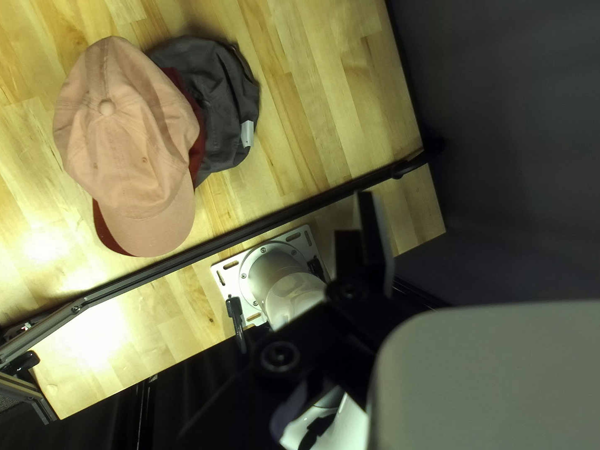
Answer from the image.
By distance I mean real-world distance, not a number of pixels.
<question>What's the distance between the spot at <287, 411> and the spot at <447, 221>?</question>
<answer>81.3 cm.</answer>
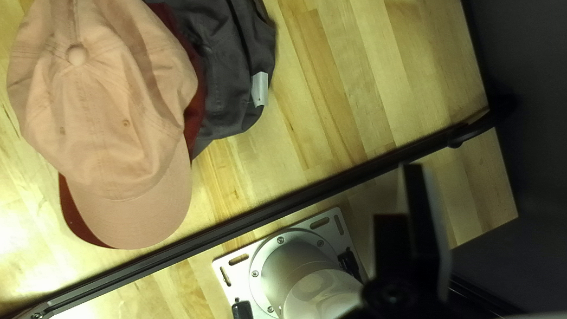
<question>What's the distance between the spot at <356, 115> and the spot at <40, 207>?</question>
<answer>39.5 cm.</answer>
